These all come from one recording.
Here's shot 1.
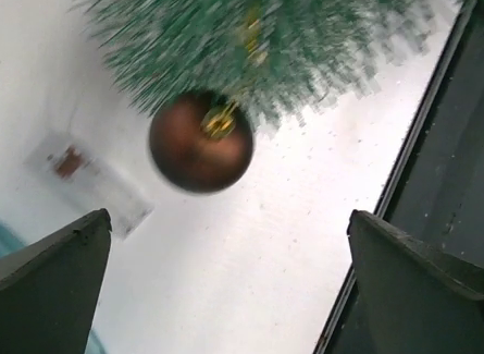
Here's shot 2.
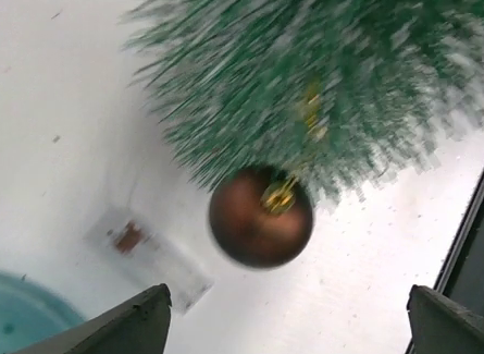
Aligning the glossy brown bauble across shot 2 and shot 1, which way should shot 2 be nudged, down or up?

up

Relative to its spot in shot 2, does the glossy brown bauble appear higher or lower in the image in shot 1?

higher

